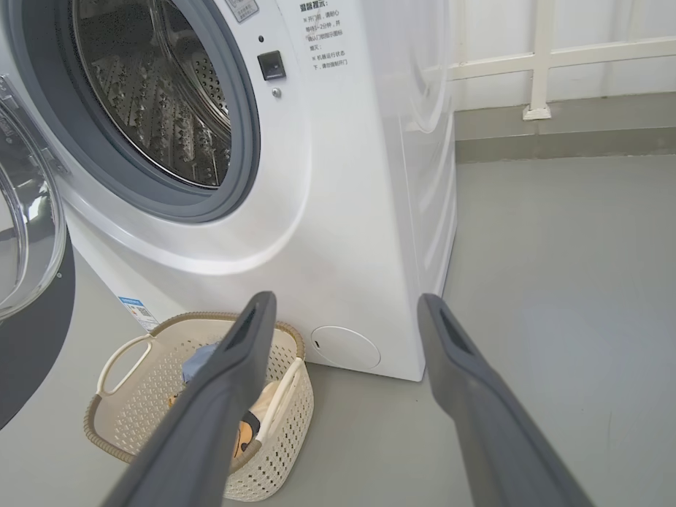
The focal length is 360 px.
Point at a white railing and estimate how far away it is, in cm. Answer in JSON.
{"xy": [555, 57], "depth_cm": 90.3}
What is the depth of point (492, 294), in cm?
63.6
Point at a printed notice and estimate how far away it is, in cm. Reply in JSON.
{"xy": [321, 15], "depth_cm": 25.9}
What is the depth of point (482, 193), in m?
0.90
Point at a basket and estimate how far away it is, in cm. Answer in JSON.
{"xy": [126, 411], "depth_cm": 51.1}
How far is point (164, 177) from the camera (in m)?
0.54
